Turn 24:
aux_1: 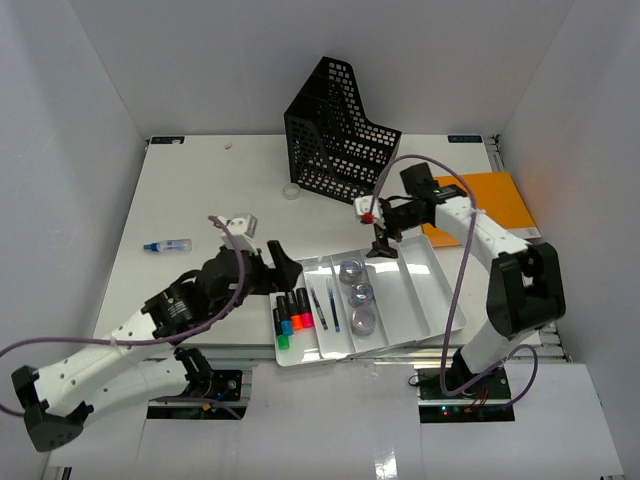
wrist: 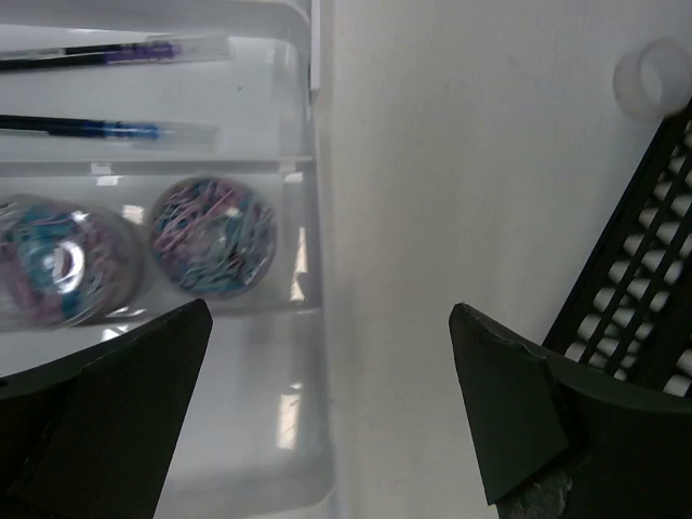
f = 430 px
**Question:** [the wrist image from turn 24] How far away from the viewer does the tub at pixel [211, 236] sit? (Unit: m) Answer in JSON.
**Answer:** {"value_m": 0.198}

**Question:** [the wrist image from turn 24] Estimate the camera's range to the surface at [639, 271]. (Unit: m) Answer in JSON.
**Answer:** {"value_m": 0.277}

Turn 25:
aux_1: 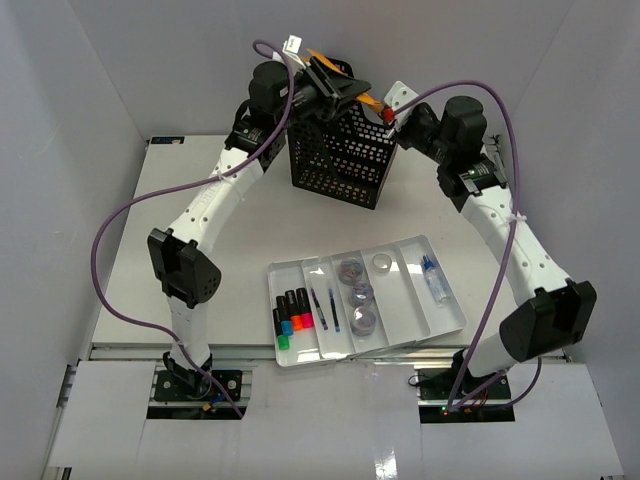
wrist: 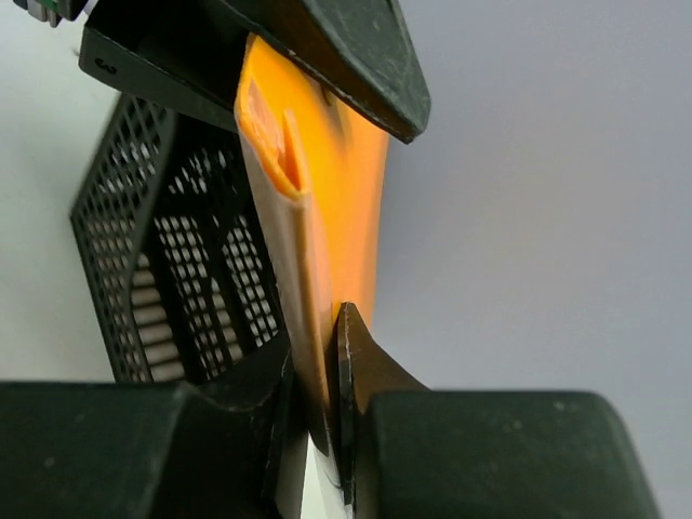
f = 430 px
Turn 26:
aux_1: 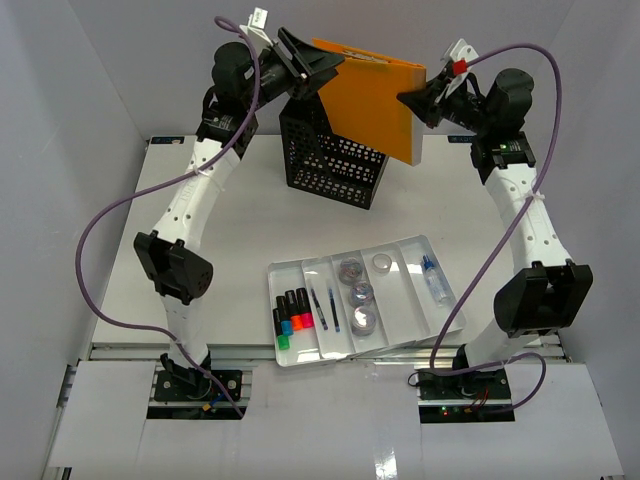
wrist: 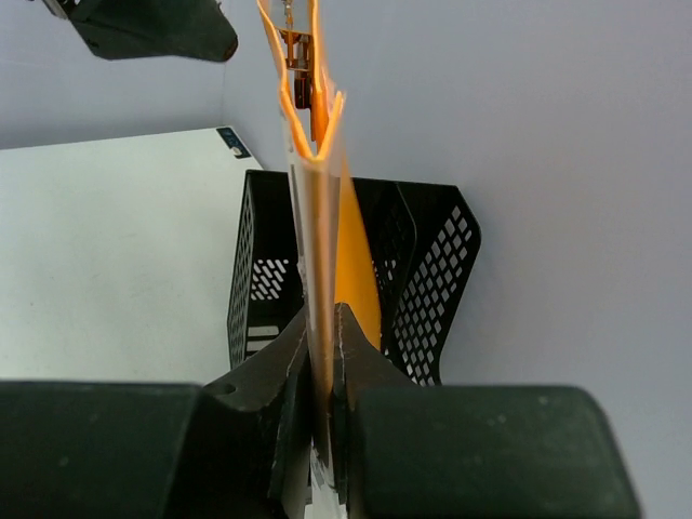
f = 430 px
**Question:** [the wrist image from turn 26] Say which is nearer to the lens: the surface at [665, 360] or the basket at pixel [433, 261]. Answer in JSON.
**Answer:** {"value": "surface at [665, 360]"}

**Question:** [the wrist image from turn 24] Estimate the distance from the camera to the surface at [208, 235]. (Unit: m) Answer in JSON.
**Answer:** {"value_m": 0.197}

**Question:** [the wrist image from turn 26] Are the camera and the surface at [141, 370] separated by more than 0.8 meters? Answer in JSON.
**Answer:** {"value": false}

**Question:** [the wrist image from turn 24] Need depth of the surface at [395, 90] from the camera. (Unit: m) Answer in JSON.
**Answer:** {"value_m": 0.272}

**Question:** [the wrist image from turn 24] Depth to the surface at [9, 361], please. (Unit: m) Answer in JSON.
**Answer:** {"value_m": 0.222}

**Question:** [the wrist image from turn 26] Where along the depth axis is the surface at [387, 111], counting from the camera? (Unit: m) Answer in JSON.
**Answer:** {"value_m": 0.558}

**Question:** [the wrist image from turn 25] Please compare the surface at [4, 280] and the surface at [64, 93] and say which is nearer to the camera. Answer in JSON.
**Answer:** {"value": "surface at [4, 280]"}

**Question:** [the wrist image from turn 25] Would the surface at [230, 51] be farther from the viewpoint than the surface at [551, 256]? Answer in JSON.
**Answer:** {"value": false}

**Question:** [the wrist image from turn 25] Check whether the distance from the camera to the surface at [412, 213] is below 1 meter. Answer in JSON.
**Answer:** {"value": true}

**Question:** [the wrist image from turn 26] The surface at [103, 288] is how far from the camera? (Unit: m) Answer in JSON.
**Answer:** {"value_m": 0.597}

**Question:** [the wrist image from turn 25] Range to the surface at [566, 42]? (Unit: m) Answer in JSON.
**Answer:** {"value_m": 0.371}

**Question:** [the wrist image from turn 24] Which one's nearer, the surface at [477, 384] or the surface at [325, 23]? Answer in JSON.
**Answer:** {"value": "surface at [477, 384]"}

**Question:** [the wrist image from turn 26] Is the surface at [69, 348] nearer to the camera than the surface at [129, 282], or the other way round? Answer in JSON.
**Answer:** {"value": "surface at [69, 348]"}

